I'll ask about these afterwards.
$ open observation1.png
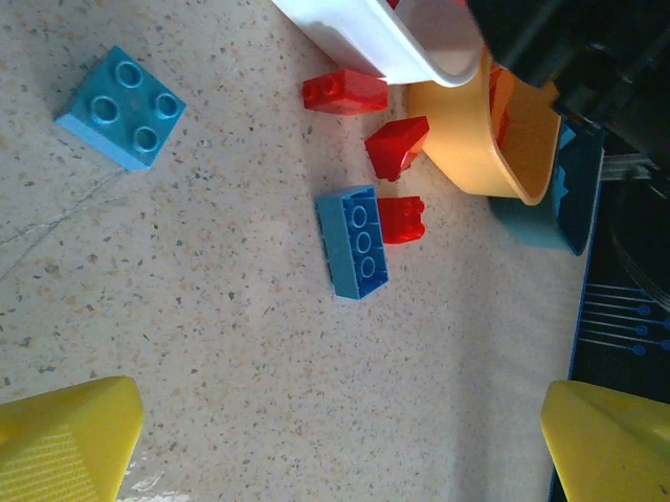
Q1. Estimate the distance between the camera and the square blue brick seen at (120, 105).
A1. Roughly 14.5 cm from the viewpoint.

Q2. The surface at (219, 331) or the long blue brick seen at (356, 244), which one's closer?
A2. The surface at (219, 331), it seems.

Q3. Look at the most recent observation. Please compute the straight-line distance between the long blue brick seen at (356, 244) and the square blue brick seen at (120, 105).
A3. The distance is about 14.0 cm.

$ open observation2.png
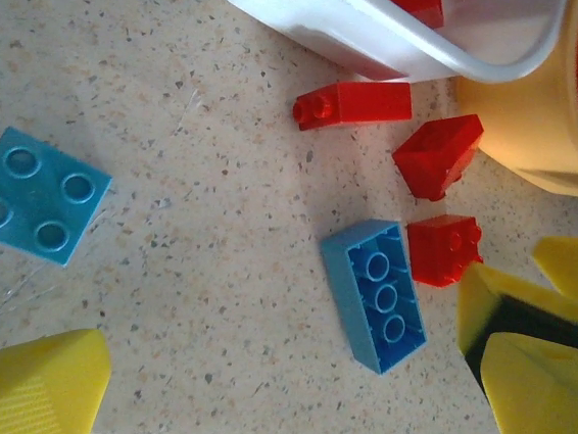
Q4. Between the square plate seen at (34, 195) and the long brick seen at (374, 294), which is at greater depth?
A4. The long brick, I'd say.

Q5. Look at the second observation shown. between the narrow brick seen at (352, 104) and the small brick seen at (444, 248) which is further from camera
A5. The small brick is further away.

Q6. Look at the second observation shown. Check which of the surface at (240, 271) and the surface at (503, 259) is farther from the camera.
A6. The surface at (503, 259) is deeper.

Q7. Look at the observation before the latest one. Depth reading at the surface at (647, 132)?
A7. Close to 16.2 cm.

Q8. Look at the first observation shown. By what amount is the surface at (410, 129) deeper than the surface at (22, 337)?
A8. The surface at (410, 129) is 11.4 cm farther back.

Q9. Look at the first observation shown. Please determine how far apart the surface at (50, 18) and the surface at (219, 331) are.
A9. I'd say 14.3 cm.

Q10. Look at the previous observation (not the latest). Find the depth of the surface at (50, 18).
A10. Estimated at 14.4 cm.

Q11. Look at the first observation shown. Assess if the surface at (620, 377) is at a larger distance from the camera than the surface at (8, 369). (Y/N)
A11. Y

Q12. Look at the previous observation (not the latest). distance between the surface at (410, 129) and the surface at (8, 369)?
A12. My estimate is 23.3 cm.

